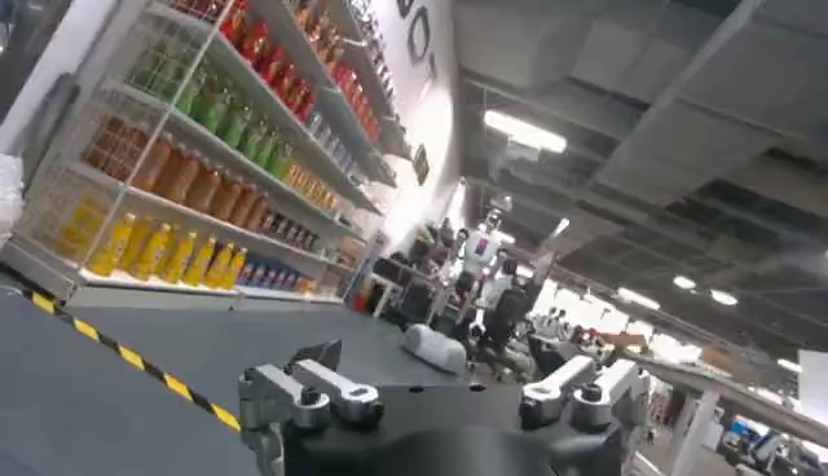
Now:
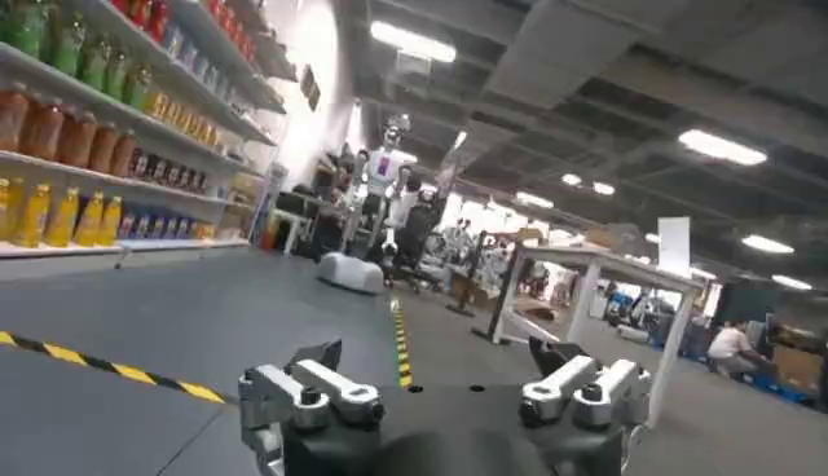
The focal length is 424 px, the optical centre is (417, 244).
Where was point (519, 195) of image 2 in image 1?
[621, 292]
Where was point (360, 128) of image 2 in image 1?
[462, 205]
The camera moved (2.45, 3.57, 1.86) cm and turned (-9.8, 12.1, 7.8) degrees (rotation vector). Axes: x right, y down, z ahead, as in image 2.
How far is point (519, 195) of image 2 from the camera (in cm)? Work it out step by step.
In image 1: (621, 292)
Lens distortion: small
With the camera's turn undone = (621, 292) rotated by (9.8, -12.1, -7.8) degrees = (519, 198)
Shift in y = 198 - 195 = 3 px, too small to triangulate
Depth by eye ≈ 622.9 cm
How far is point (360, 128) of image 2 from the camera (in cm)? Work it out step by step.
In image 1: (462, 205)
Lens distortion: small
With the camera's turn undone = (462, 205) rotated by (9.8, -12.1, -7.8) degrees = (361, 130)
Shift in y = 130 - 128 = 2 px, too small to triangulate
Depth by eye ≈ 624.3 cm
